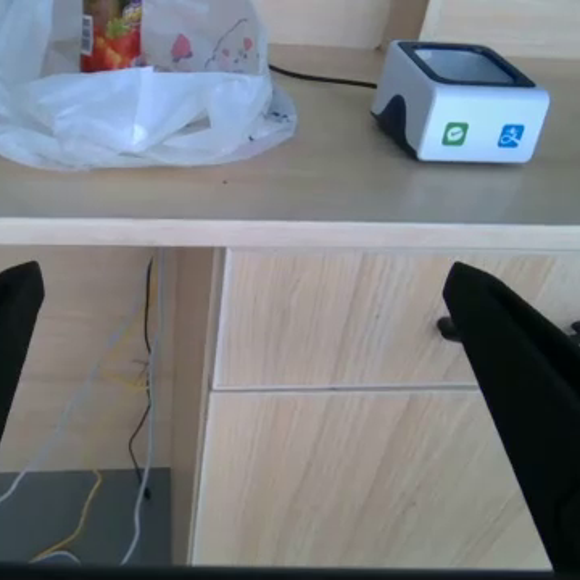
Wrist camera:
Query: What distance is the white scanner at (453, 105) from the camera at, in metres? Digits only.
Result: 0.381
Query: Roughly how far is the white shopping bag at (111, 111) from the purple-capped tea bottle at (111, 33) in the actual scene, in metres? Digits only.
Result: 0.228
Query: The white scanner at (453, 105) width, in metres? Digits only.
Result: 0.130
